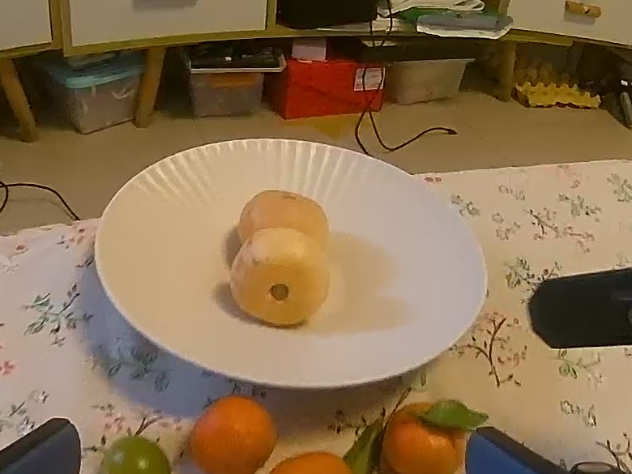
Tell me if the orange fruit located at (235, 435) would slide into a 5 centimeters opening without touching the sides.
Yep.
Pick the nearer of the white plate and the leaf located at (446, 413).
The leaf.
How far is the orange fruit located at (235, 435) from the white plate located at (406, 263) (cm)?
15.9 centimeters.
What is the depth value of the orange fruit located at (235, 435) (cm)?
24.2 centimeters.
